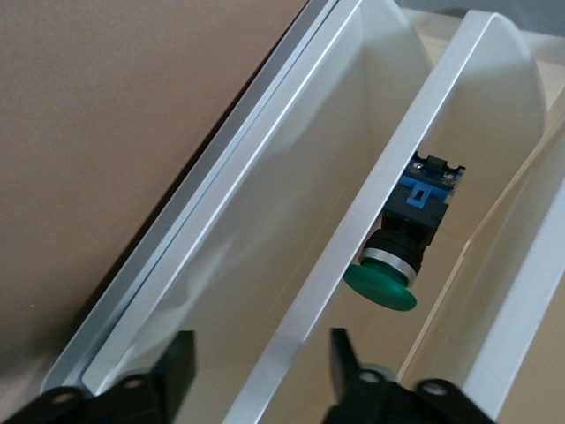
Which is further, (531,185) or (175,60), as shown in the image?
(531,185)

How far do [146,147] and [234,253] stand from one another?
0.07 meters

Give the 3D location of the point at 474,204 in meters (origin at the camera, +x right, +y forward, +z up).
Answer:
(0.182, 0.326, 0.011)

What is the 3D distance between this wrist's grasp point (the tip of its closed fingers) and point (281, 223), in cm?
8.3

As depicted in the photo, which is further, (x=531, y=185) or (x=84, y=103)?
(x=531, y=185)

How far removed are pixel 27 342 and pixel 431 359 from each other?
21.1cm

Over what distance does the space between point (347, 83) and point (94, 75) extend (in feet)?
0.47

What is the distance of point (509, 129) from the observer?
8.58 inches

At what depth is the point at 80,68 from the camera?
0.11 meters

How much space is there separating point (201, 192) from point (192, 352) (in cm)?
7.3

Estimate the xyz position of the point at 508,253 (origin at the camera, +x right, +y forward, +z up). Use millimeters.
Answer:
(96, 147, -16)

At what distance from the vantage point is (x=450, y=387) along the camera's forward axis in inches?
4.08

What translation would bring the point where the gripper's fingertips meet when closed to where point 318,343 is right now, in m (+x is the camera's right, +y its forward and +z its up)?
(0.039, 0.128, -0.047)

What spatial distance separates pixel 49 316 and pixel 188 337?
0.06 metres

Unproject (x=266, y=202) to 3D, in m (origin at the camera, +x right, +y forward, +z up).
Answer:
(-0.011, 0.194, 0.007)

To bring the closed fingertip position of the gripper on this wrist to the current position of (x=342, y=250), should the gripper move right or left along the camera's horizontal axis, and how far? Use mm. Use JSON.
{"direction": "right", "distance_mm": 34}

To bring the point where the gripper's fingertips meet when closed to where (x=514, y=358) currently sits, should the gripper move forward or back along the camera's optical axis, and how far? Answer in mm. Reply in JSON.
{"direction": "back", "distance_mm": 52}

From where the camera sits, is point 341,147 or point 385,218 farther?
point 341,147

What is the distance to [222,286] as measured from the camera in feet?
0.65

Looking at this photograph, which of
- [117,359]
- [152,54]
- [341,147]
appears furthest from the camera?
[341,147]

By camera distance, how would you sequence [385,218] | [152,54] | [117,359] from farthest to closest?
[385,218]
[117,359]
[152,54]

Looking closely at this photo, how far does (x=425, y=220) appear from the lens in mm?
163

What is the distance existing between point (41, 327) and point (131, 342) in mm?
37

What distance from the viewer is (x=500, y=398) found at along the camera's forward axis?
109 millimetres

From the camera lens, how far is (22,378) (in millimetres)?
149

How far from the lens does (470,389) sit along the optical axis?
11.2 centimetres

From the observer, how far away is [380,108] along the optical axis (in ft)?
0.87
